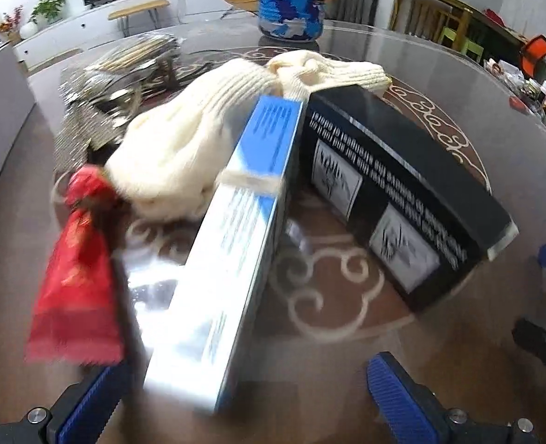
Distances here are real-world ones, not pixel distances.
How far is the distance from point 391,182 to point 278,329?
82 mm

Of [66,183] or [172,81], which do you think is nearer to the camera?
[66,183]

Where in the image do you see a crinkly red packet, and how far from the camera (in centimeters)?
[77, 285], 10.3 centimeters

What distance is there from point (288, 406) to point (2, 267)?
0.647ft

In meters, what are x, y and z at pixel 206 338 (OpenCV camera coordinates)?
(-0.019, 0.033, 0.075)

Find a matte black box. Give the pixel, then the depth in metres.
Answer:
[397, 192], 0.112 metres

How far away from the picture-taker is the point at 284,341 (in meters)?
0.118

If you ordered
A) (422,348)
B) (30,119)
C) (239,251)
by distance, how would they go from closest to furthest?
(239,251), (422,348), (30,119)

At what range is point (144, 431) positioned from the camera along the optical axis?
87 millimetres

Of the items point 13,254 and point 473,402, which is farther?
point 13,254

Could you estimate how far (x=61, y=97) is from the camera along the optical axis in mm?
256

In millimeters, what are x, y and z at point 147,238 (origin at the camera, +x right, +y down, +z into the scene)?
(-68, 7, 144)

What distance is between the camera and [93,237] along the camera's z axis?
12.3cm

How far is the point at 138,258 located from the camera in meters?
0.136

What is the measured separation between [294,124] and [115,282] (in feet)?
0.394

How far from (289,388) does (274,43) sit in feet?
1.294

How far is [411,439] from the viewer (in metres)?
0.059

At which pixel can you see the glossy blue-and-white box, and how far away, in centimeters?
(225,247), 9.3 centimeters

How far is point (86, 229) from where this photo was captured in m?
0.123

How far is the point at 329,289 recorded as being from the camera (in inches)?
5.29
